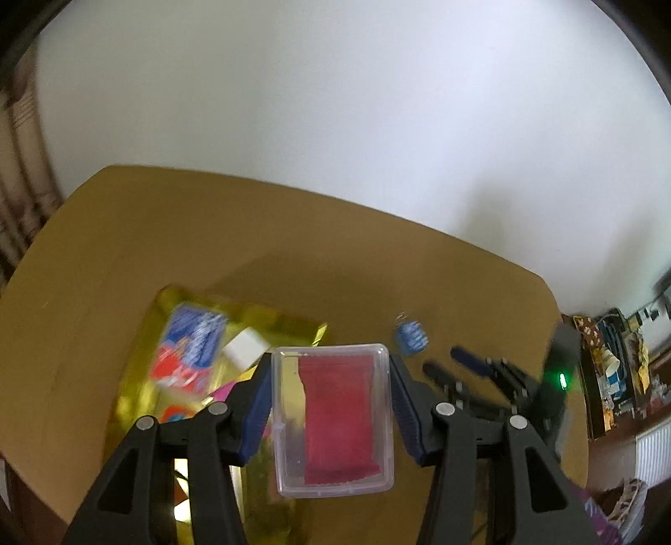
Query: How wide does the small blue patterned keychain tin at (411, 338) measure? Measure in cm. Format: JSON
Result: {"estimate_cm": 4.4}
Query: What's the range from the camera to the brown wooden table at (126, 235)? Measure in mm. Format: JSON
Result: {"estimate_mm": 309}
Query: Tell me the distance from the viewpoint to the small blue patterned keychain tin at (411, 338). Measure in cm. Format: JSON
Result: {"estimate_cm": 33.0}
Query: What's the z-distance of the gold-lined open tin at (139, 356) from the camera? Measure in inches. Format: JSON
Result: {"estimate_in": 9.1}
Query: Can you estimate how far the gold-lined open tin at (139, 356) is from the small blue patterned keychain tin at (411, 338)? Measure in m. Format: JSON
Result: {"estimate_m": 0.343}
